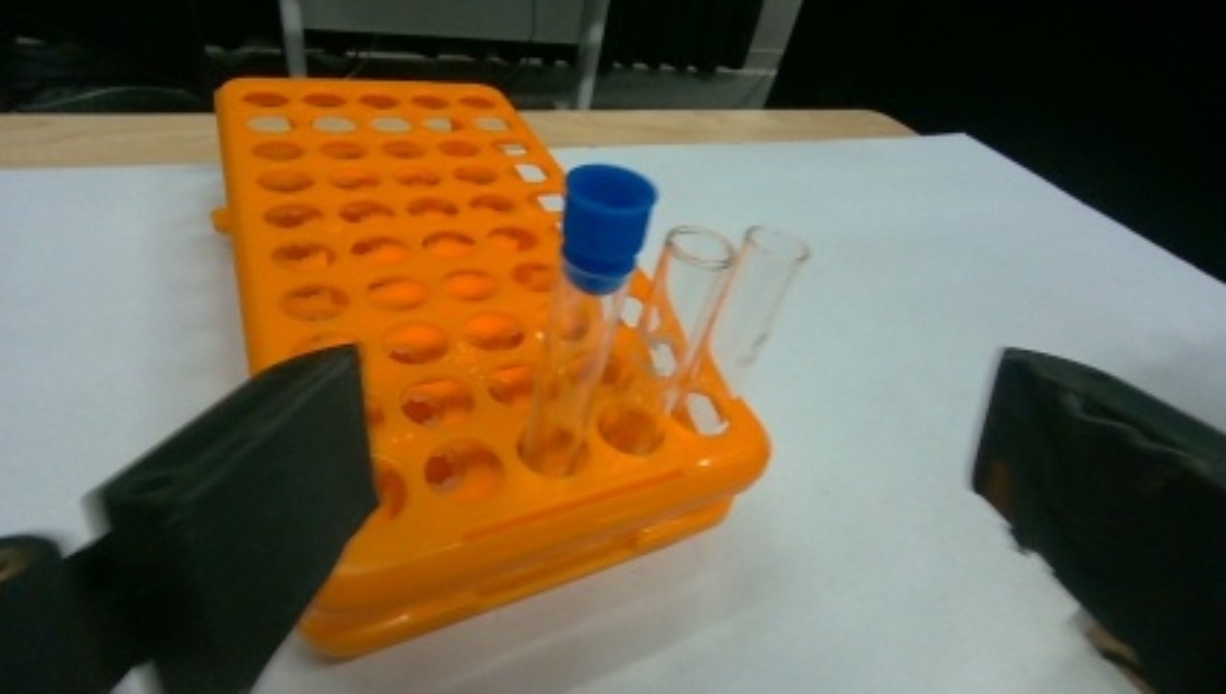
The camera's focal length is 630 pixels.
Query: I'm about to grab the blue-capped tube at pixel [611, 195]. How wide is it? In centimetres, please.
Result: Roughly 1.4 centimeters.
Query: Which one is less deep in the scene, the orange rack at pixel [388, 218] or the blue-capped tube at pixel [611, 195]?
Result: That's the blue-capped tube.
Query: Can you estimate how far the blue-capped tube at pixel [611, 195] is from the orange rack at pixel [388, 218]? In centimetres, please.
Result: 13.6 centimeters or so.
